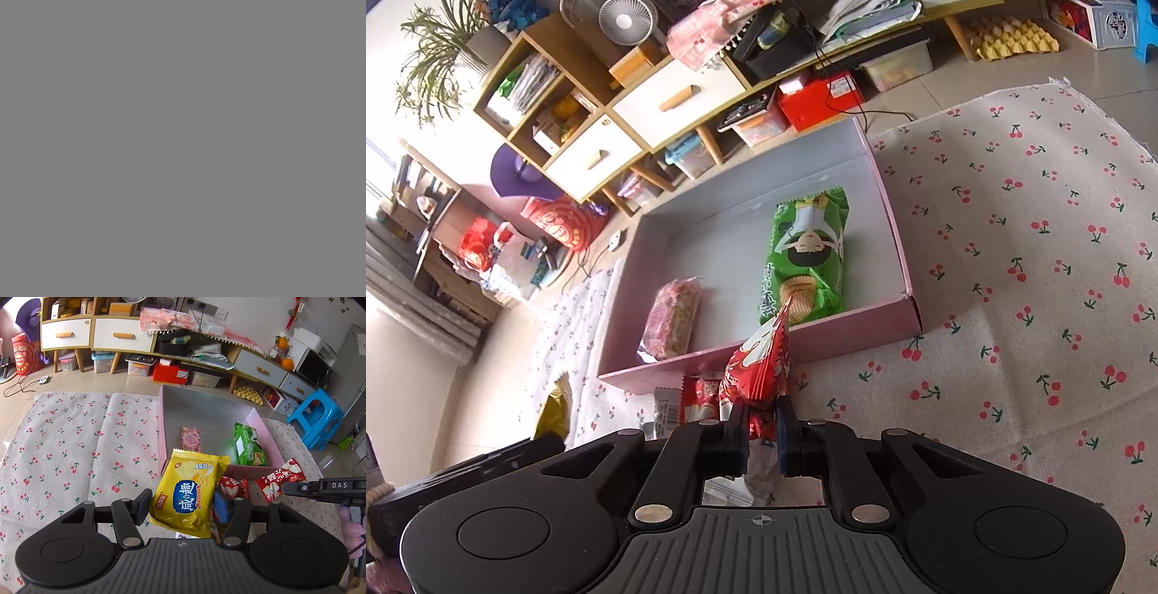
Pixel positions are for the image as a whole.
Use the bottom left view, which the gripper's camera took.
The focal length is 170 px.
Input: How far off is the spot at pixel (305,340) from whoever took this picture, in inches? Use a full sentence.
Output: The range from the camera to the spot at pixel (305,340) is 33.2 in.
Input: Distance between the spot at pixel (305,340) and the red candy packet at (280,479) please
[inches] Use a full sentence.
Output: The red candy packet at (280,479) lies at a distance from the spot at pixel (305,340) of about 54.4 in.
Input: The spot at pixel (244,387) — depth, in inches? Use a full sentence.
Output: The spot at pixel (244,387) appears at a camera distance of 50.8 in.
